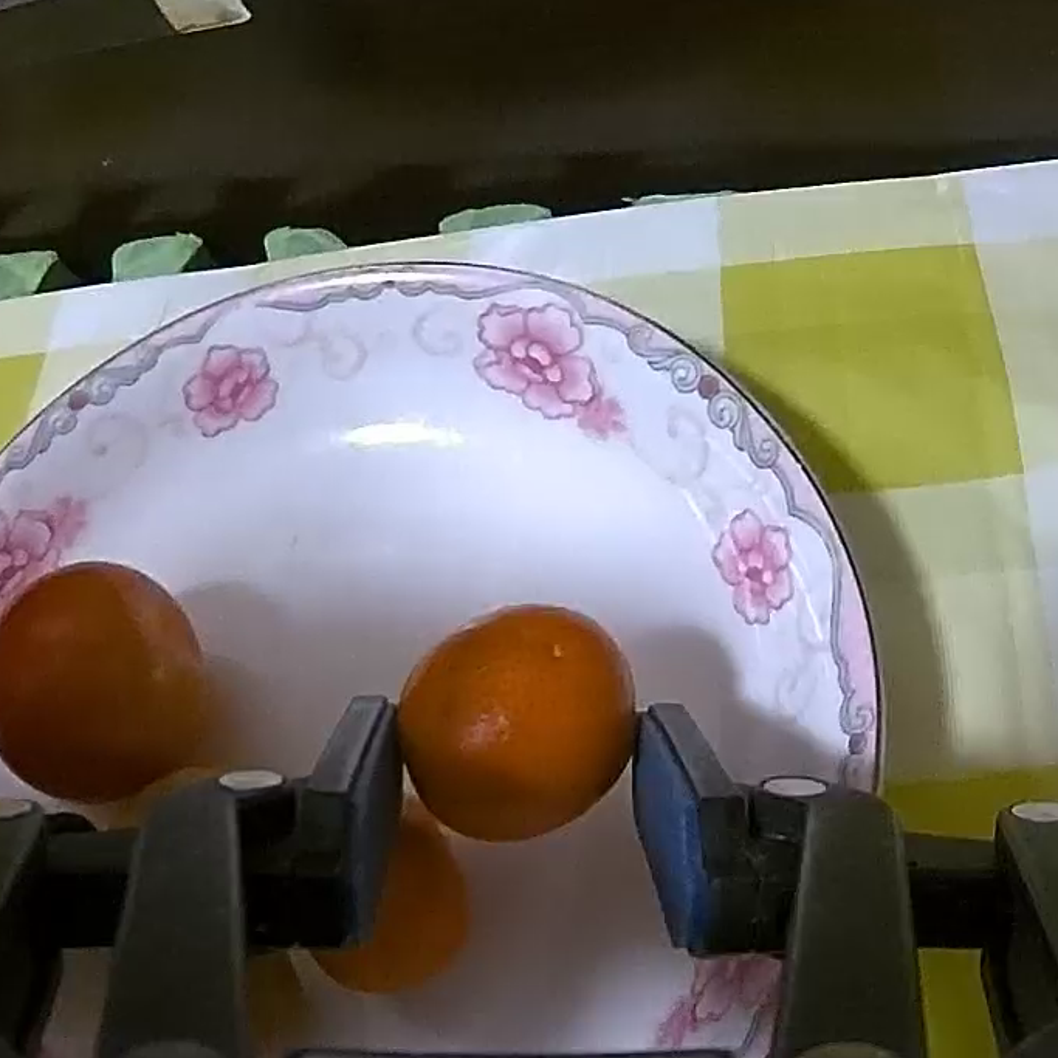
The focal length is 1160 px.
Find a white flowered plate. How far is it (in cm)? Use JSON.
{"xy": [355, 459], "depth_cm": 22.8}
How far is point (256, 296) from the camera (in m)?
0.226
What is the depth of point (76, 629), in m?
0.181
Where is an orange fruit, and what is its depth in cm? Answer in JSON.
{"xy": [518, 717], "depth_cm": 13.0}
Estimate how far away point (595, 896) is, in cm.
17.5
